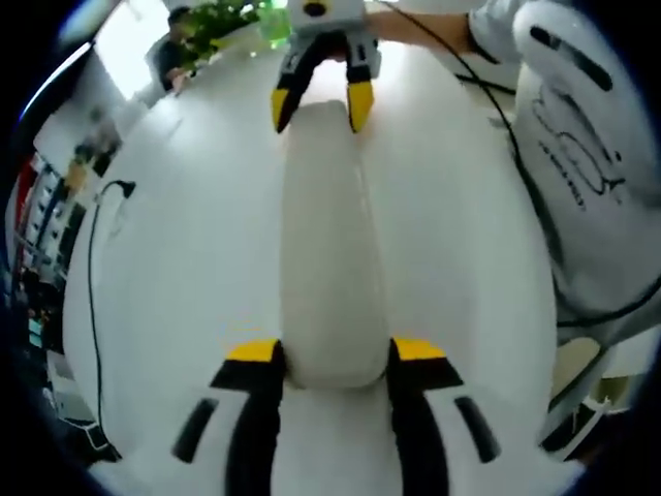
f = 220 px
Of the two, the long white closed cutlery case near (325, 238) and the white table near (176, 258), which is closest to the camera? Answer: long white closed cutlery case
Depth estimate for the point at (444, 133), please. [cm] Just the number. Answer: 18.2
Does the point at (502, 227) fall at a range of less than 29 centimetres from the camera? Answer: Yes
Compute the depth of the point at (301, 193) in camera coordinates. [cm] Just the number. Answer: 14.4
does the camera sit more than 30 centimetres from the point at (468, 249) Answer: No
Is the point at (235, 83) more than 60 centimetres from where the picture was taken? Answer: No
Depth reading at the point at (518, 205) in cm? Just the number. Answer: 13.9
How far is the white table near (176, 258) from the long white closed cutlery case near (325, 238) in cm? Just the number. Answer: 16.3
